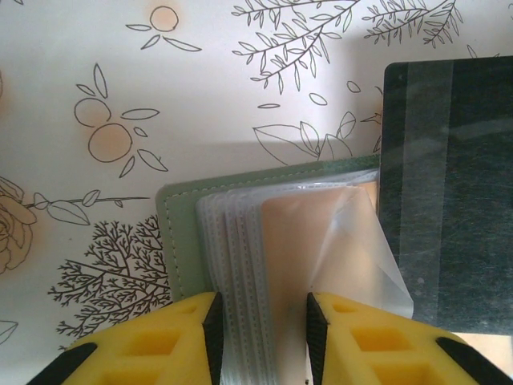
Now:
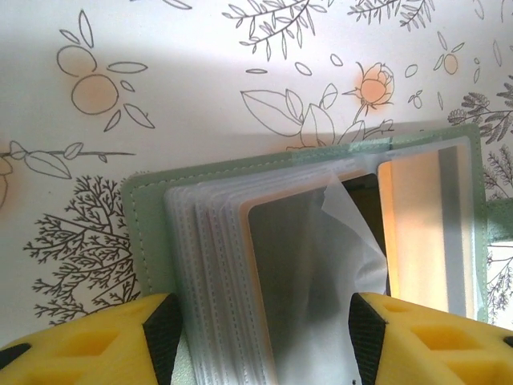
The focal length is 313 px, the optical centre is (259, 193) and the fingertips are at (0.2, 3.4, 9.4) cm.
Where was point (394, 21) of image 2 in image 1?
[417, 39]
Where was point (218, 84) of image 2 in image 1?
[230, 122]
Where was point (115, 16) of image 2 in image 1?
[127, 65]
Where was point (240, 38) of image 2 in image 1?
[250, 74]
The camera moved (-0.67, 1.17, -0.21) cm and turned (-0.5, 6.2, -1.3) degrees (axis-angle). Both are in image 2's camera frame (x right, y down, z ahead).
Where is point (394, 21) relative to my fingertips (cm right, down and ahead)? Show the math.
In image 1: (417, 39)
Lens distortion: small
With the camera's turn undone = (417, 39) rotated by (0.5, -6.2, 1.3) degrees = (380, 46)
Shift in y = 46 - 21 = 25 px
Pixels from centre = 46 - 193 = -147 px
Depth = (focal length * move down - pixels from centre * move ahead) / shift = (313 * 1.17 - (-147) * (-0.21)) / 25 = (366.21 - 30.87) / 25 = 335.34 / 25 = 13.4 cm
Right of the camera = (x - centre x) * depth / focal length = (394 - 259) * 13.4 / 313 = 5.8 cm
Down from the camera = (y - centre y) * depth / focal length = (21 - 193) * 13.4 / 313 = -7.4 cm
From the fingertips = (right, down, depth) - fingertips = (5.8, -7.4, 13.4) - (0.2, 3.4, 9.4) = (5.6, -10.8, 4.0) cm
Between the fingers? no
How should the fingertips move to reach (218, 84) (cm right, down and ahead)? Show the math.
In image 1: (230, 122)
Lens distortion: small
With the camera's turn undone = (230, 122) rotated by (0.5, -6.2, 1.3) degrees = (197, 117)
Shift in y = 117 - 84 = 33 px
Pixels from centre = 117 - 193 = -76 px
Depth = (focal length * move down - pixels from centre * move ahead) / shift = (313 * 1.17 - (-76) * (-0.21)) / 33 = (366.21 - 15.96) / 33 = 350.25 / 33 = 10.6 cm
Right of the camera = (x - centre x) * depth / focal length = (218 - 259) * 10.6 / 313 = -1.4 cm
Down from the camera = (y - centre y) * depth / focal length = (84 - 193) * 10.6 / 313 = -3.7 cm
From the fingertips = (right, down, depth) - fingertips = (-1.4, -3.7, 10.6) - (0.2, 3.4, 9.4) = (-1.6, -7.1, 1.2) cm
Between the fingers? no
